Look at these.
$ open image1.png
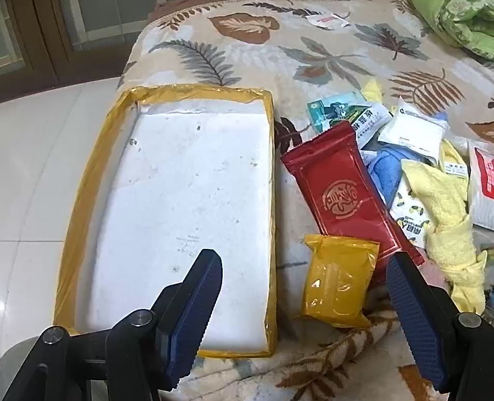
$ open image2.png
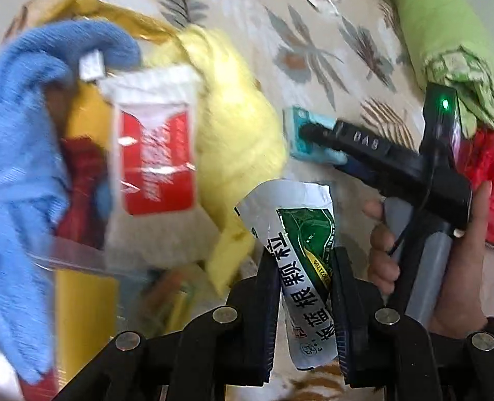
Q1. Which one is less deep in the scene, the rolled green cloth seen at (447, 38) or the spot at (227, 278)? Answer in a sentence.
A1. The nearer to the camera, of the rolled green cloth seen at (447, 38) and the spot at (227, 278), is the spot at (227, 278).

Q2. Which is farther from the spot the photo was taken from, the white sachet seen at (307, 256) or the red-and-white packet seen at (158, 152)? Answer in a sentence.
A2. Of the white sachet seen at (307, 256) and the red-and-white packet seen at (158, 152), the more remote from the camera is the red-and-white packet.

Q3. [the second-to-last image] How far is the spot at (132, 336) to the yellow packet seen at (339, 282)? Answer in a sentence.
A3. The 3D distance between the spot at (132, 336) and the yellow packet seen at (339, 282) comes to 19.9 centimeters.

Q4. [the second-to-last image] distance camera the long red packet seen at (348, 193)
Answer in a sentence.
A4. The image puts the long red packet seen at (348, 193) at a depth of 28.3 centimeters.

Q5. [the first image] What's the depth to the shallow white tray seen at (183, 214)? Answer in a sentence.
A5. The shallow white tray seen at (183, 214) appears at a camera distance of 32.0 centimeters.

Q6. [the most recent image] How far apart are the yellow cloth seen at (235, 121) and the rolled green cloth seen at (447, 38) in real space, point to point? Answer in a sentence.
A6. Measured in 3D, the distance from the yellow cloth seen at (235, 121) to the rolled green cloth seen at (447, 38) is 49.5 centimeters.

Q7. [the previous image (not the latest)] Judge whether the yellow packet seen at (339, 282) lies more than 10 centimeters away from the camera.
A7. yes

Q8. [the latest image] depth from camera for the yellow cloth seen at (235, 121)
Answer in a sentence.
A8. Looking through the camera, the yellow cloth seen at (235, 121) is about 18.4 centimeters away.

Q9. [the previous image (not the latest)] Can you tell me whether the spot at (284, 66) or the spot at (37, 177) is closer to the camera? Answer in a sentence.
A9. In the comparison between the spot at (284, 66) and the spot at (37, 177), the closer to the camera is the spot at (284, 66).

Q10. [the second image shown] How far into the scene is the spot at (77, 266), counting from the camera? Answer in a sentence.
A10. The distance from the camera to the spot at (77, 266) is 13.9 centimeters.

